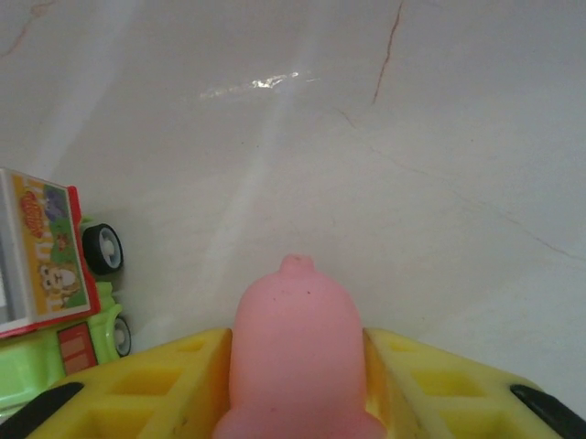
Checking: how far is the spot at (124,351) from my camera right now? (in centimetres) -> Around 8.9cm.
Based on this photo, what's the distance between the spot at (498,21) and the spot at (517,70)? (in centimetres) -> Around 1.7cm.
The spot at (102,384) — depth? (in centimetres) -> Around 6.4cm.
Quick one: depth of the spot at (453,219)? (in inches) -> Around 3.9in.
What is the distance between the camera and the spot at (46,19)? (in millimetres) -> Around 105mm.
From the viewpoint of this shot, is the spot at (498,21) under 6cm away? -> No.
